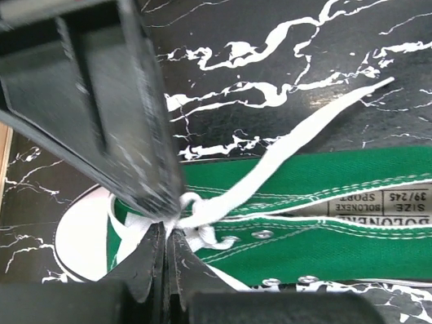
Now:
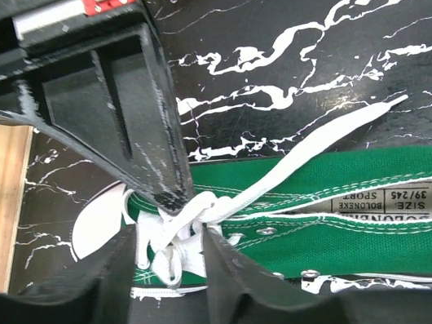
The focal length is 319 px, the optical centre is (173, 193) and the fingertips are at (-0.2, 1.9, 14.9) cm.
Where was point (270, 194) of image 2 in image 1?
[265, 195]
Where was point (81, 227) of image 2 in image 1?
[64, 229]
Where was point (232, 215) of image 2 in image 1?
[226, 215]
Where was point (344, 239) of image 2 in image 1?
[345, 244]
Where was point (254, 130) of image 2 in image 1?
[247, 128]
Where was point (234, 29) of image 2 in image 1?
[225, 23]
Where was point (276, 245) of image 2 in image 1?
[273, 249]
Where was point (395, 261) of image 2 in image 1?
[398, 267]
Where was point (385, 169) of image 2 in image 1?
[387, 169]
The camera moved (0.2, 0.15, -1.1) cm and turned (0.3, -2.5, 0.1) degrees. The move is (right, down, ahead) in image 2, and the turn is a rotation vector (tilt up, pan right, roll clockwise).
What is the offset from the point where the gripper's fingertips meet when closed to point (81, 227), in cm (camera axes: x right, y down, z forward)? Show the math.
Same point in image 1: (64, 229)
Lens distortion: small
With the camera's turn undone = (64, 229) rotated by (-0.3, 2.5, -0.1) degrees = (79, 230)
Disparity in y = 230 − 227 = 3 px, too small to triangulate
Depth by eye ≈ 23.6 cm
Right of the camera = (x − centre x) × depth ÷ focal length = (81 − 173) × 23.6 ÷ 319 = -6.8 cm
Down from the camera = (y − centre y) × depth ÷ focal length = (227 − 193) × 23.6 ÷ 319 = 2.5 cm
From the fingertips = (right, down, depth) − fingertips = (-6.8, 2.5, 23.6) − (-0.2, 1.9, 14.9) = (-6.6, 0.6, 8.7) cm
Would the fingertips close on that exact spot? no
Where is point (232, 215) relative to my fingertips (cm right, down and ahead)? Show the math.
Same point in image 1: (226, 215)
Lens distortion: small
With the camera's turn undone = (226, 215) rotated by (-0.3, 2.5, -0.1) degrees = (240, 217)
Disparity in x = 240 − 232 = 8 px, too small to triangulate
Depth by eye ≈ 14.6 cm
Right of the camera = (x − centre x) × depth ÷ focal length = (232 − 173) × 14.6 ÷ 319 = 2.7 cm
Down from the camera = (y − centre y) × depth ÷ focal length = (215 − 193) × 14.6 ÷ 319 = 1.0 cm
From the fingertips = (right, down, depth) − fingertips = (2.7, 1.0, 14.6) − (-0.2, 1.9, 14.9) = (2.9, -0.9, -0.3) cm
Would the fingertips close on that exact spot? maybe
